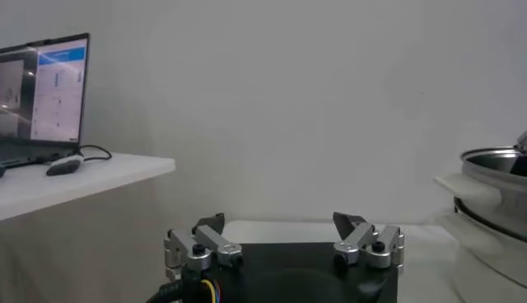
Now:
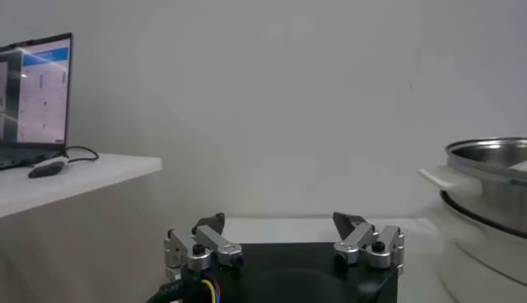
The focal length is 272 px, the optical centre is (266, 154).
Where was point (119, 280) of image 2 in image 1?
[125, 278]
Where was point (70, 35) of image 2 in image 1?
[87, 35]
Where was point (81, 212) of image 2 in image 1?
[90, 209]
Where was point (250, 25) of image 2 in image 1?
[263, 29]
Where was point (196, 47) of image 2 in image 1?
[209, 49]
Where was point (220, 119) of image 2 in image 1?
[230, 121]
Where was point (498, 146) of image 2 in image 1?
[513, 155]
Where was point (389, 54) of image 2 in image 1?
[401, 60]
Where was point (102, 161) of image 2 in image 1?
[116, 161]
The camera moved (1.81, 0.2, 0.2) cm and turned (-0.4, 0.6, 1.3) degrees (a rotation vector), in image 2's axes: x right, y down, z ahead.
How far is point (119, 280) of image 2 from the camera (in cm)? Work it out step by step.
Match in image 1: (125, 278)
Lens distortion: small
With the camera's turn undone = (125, 278) rotated by (0.4, -0.6, -1.3) degrees = (125, 280)
Shift in x = 125 − 119 = 6 px, too small to triangulate
Depth by eye ≈ 84.7 cm
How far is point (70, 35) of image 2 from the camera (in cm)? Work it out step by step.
Match in image 1: (87, 35)
Lens distortion: small
With the camera's turn undone = (87, 35) rotated by (0.4, -0.6, -1.3) degrees = (80, 36)
Shift in x = 80 − 70 = 10 px
Pixels from centre = 80 − 266 = -186 px
Depth = (focal length × move right − pixels from centre × move ahead) ÷ shift = (272 × 1.81 − (-186) × 0.2) ÷ 10 = (492.32 − (-37.2)) ÷ 10 = 529.52 ÷ 10 = 53.0 cm
